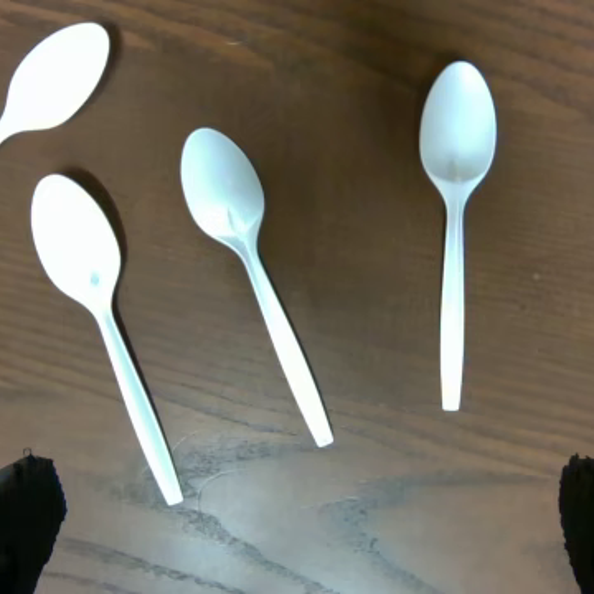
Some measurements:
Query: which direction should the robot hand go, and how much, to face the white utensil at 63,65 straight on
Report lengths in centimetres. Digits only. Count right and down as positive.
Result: -11.7, -6.0
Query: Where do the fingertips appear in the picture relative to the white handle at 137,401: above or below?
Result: Below
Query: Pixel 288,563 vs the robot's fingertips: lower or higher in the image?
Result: Lower
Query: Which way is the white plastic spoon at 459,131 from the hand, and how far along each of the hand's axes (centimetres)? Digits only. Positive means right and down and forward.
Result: +7.5, -3.1, +19.9
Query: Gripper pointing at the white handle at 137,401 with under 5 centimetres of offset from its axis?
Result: Nope
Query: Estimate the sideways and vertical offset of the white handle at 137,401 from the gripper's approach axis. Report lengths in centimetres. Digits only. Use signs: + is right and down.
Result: -8.2, +9.0
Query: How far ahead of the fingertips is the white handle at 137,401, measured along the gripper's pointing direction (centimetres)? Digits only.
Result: 14.3
